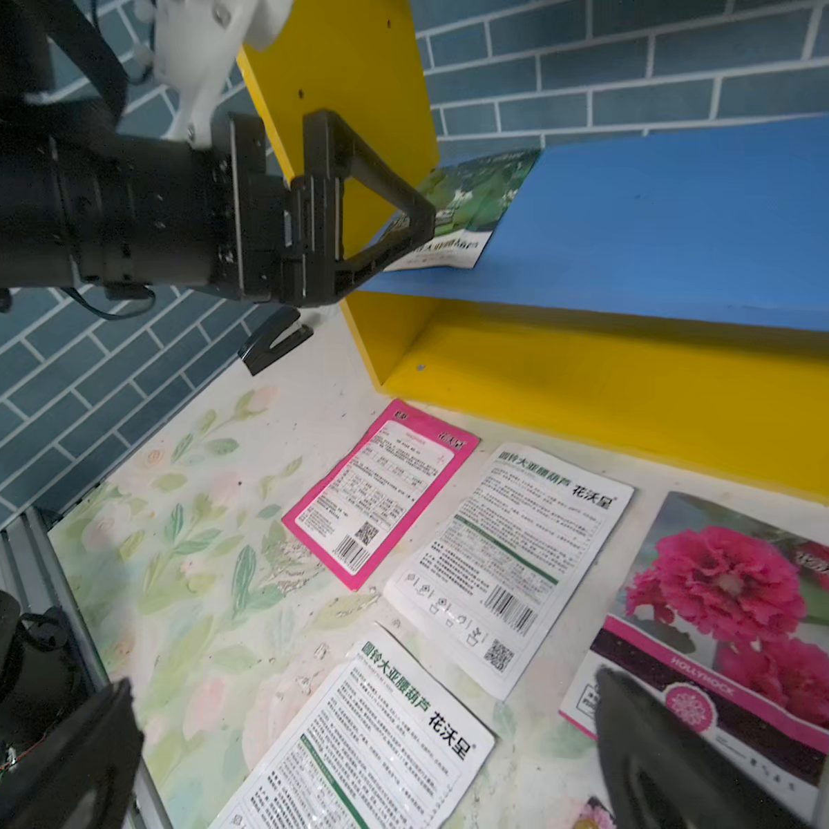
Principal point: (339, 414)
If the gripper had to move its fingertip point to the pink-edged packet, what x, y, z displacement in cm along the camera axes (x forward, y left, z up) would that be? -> [33.9, -0.4, -2.0]
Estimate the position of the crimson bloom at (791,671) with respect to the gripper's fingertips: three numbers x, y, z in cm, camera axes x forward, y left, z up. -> [16.5, -24.5, -7.6]
